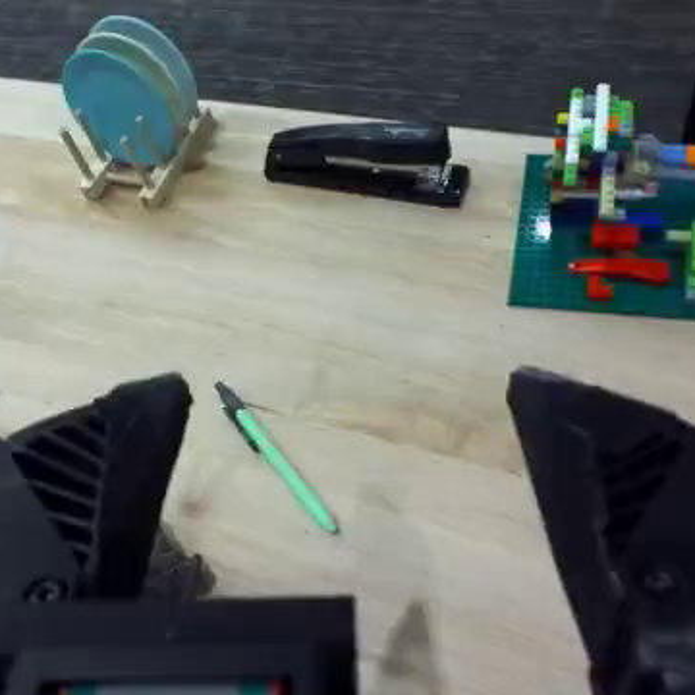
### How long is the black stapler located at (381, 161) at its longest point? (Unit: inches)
6.7

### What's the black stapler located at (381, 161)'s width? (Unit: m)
0.061

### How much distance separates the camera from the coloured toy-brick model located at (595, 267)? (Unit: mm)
516

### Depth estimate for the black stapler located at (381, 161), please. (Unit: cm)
58.5

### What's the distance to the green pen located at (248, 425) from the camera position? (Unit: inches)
19.6

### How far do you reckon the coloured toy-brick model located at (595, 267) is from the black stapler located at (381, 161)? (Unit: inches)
7.6

